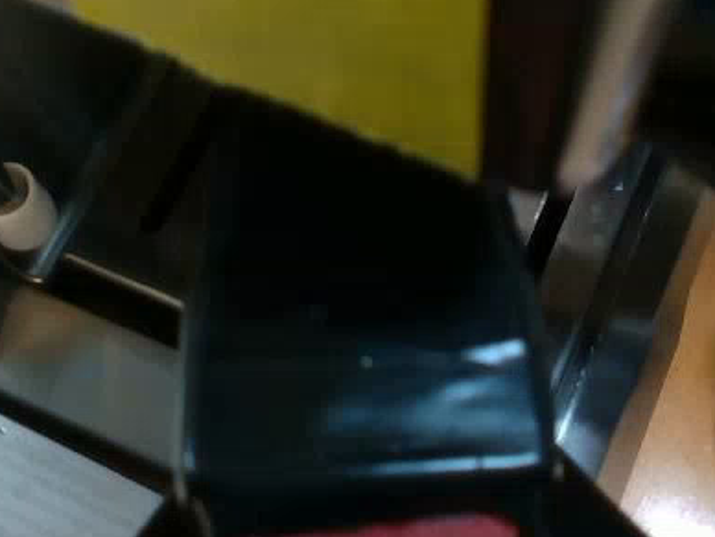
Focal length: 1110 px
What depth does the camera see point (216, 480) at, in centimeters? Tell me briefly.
Seen from the camera, point (216, 480) lies at a depth of 7.9 centimeters.
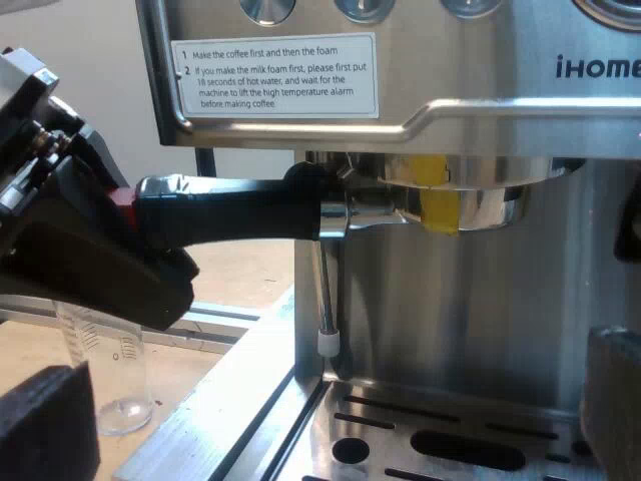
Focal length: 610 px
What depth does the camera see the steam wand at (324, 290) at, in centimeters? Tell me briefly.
Seen from the camera, the steam wand at (324, 290) lies at a depth of 35.5 centimeters.
